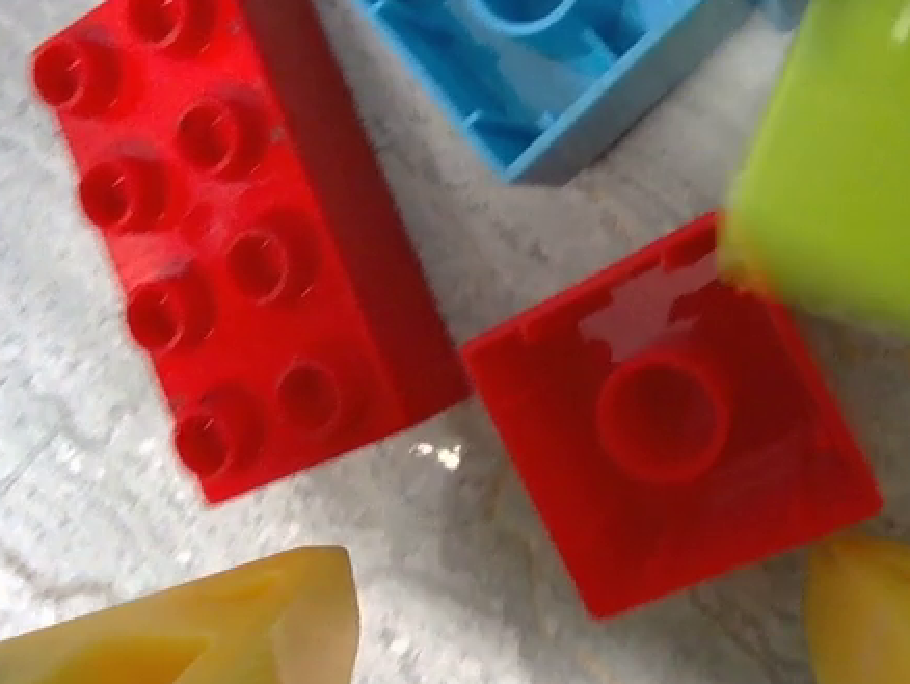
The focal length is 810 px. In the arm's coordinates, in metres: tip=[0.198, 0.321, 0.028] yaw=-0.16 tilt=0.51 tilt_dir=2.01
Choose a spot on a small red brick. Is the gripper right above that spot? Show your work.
Small red brick: at (670, 406)
Where the gripper would land: (579, 578)
Error right in the picture ≈ 0.012 m
Error up in the picture ≈ 0.021 m
Picture right, in the arm's axes = (cos(yaw), sin(yaw)) = (cos(-0.16), sin(-0.16)) = (0.987, -0.159)
Picture up, in the arm's axes = (-sin(yaw), cos(yaw)) = (0.159, 0.987)
Move = error right × picture right + error up × picture up = 0.012 × (0.987, -0.159) + 0.021 × (0.159, 0.987) = (0.015, 0.019) m
Target = tip + move = (0.198, 0.321) + (0.015, 0.019) = (0.213, 0.340) m
Length of the move = √(0.015² + 0.019²) = 0.024 m
Lined up (within 0.02 m)? 0.024 ≥ 0.02, so no
